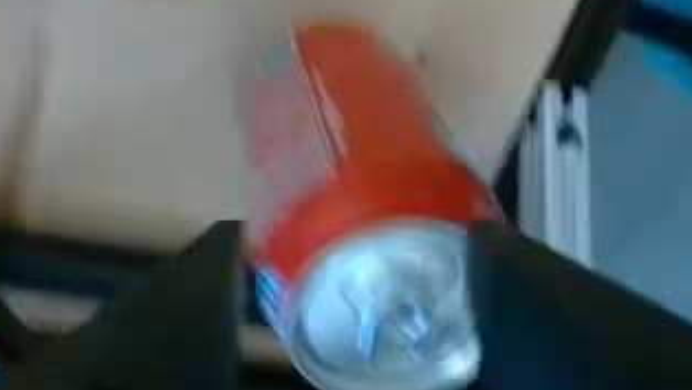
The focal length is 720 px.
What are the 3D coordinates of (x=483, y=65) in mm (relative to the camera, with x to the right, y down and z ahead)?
(52, -50, 276)

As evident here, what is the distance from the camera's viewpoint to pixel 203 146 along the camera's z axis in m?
0.27

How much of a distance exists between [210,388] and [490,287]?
0.04 m

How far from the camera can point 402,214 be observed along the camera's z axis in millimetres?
157

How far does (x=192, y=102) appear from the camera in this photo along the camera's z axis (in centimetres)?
26.3

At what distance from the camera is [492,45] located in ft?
0.89

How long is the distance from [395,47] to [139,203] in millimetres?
118

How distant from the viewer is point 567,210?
0.902ft

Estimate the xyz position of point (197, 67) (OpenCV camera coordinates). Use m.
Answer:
(-0.055, -0.047, 0.256)

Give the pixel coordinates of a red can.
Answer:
(362, 239)

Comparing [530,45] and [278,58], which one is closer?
[278,58]

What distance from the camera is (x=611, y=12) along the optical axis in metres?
0.27

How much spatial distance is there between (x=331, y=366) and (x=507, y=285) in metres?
0.09

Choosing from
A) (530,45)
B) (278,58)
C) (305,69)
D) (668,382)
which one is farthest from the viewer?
(530,45)

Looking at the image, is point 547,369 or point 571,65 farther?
point 571,65

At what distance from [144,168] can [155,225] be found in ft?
0.09

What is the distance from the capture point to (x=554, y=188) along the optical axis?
27.7 centimetres

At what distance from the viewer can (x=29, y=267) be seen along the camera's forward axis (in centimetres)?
27.2
